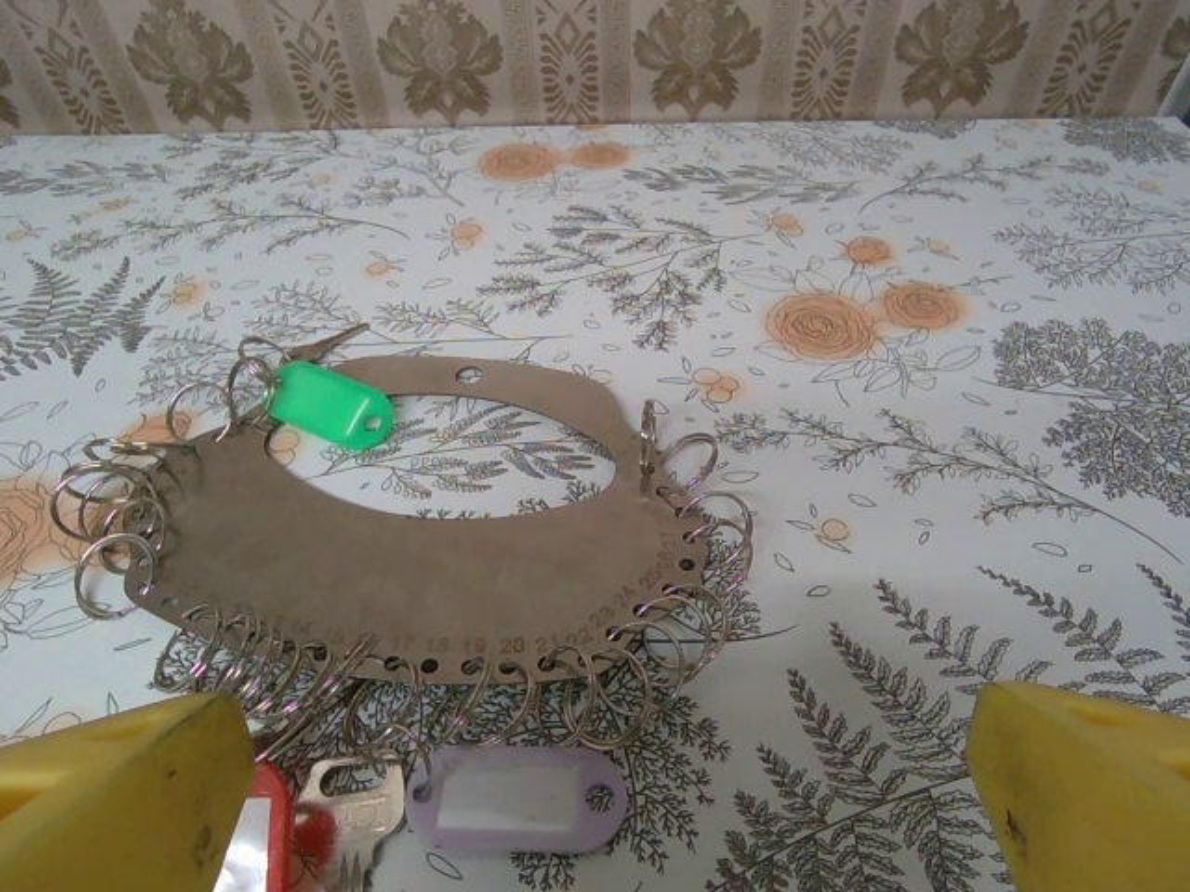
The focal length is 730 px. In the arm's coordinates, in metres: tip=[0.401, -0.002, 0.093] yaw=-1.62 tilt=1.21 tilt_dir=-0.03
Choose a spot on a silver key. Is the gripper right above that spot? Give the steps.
Silver key: at (354, 818)
Going straight down, the gripper lands at: (620, 881)
Offset right in the picture ≈ -0.059 m
Offset up in the picture ≈ 0.013 m
Picture right, in the arm's axes = (cos(yaw), sin(yaw)) = (cos(-1.62), sin(-1.62)) = (-0.049, -0.999)
Picture up, in the arm's axes = (-sin(yaw), cos(yaw)) = (0.999, -0.049)
Move = offset right × picture right + offset up × picture up = -0.059 × (-0.049, -0.999) + 0.013 × (0.999, -0.049) = (0.016, 0.058) m
Target = tip + move = (0.401, -0.002) + (0.016, 0.058) = (0.417, 0.056) m
Distance to move = √(0.016² + 0.058²) = 0.060 m
Lined up (within 0.02 m)? 0.060 ≥ 0.02, so no
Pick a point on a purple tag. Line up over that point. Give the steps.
Purple tag: at (512, 803)
Going straight down, the gripper lands at: (620, 881)
Offset right in the picture ≈ -0.024 m
Offset up in the picture ≈ 0.016 m
Picture right, in the arm's axes = (cos(yaw), sin(yaw)) = (cos(-1.62), sin(-1.62)) = (-0.049, -0.999)
Picture up, in the arm's axes = (-sin(yaw), cos(yaw)) = (0.999, -0.049)
Move = offset right × picture right + offset up × picture up = -0.024 × (-0.049, -0.999) + 0.016 × (0.999, -0.049) = (0.017, 0.023) m
Target = tip + move = (0.401, -0.002) + (0.017, 0.023) = (0.418, 0.021) m
Distance to move = √(0.017² + 0.023²) = 0.029 m
Lined up before moving (within 0.02 m)? 0.029 ≥ 0.02, so no
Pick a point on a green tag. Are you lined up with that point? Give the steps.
Green tag: at (326, 404)
Going straight down, the gripper lands at: (620, 881)
Offset right in the picture ≈ -0.092 m
Offset up in the picture ≈ 0.135 m
Picture right, in the arm's axes = (cos(yaw), sin(yaw)) = (cos(-1.62), sin(-1.62)) = (-0.049, -0.999)
Picture up, in the arm's axes = (-sin(yaw), cos(yaw)) = (0.999, -0.049)
Move = offset right × picture right + offset up × picture up = -0.092 × (-0.049, -0.999) + 0.135 × (0.999, -0.049) = (0.139, 0.085) m
Target = tip + move = (0.401, -0.002) + (0.139, 0.085) = (0.540, 0.083) m
Distance to move = √(0.139² + 0.085²) = 0.163 m
Lined up (within 0.02 m)? 0.163 ≥ 0.02, so no
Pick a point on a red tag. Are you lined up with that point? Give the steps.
Red tag: at (266, 840)
Going straight down, the gripper lands at: (620, 881)
Offset right in the picture ≈ -0.075 m
Offset up in the picture ≈ 0.007 m
Picture right, in the arm's axes = (cos(yaw), sin(yaw)) = (cos(-1.62), sin(-1.62)) = (-0.049, -0.999)
Picture up, in the arm's axes = (-sin(yaw), cos(yaw)) = (0.999, -0.049)
Move = offset right × picture right + offset up × picture up = -0.075 × (-0.049, -0.999) + 0.007 × (0.999, -0.049) = (0.011, 0.075) m
Target = tip + move = (0.401, -0.002) + (0.011, 0.075) = (0.412, 0.073) m
Distance to move = √(0.011² + 0.075²) = 0.076 m
Lined up (within 0.02 m)? 0.076 ≥ 0.02, so no
